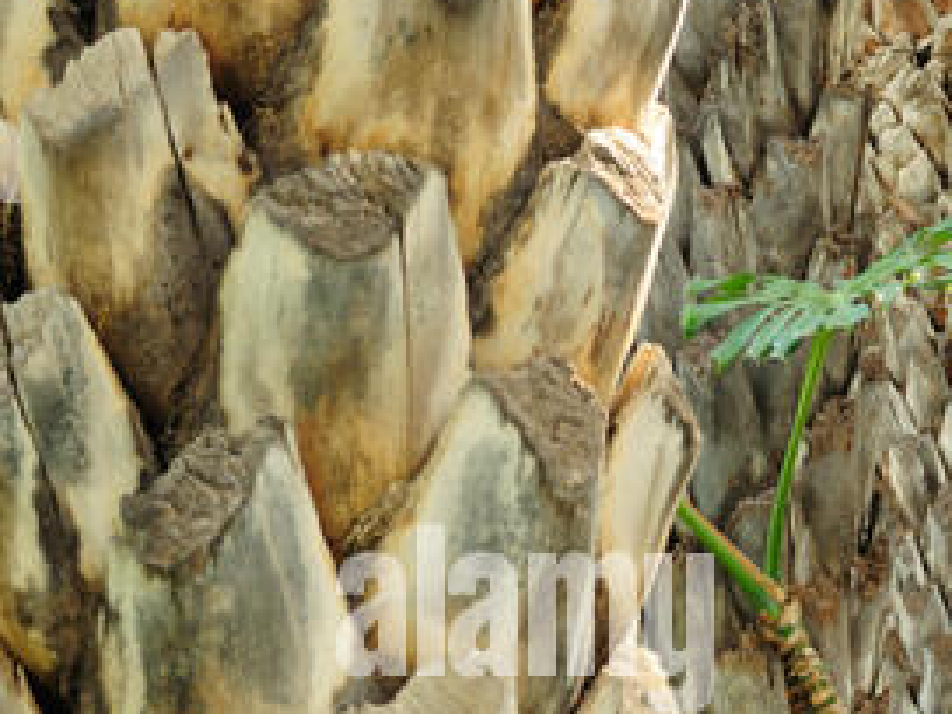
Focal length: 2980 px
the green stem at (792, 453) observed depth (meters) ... 1.538
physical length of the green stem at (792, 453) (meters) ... 0.131
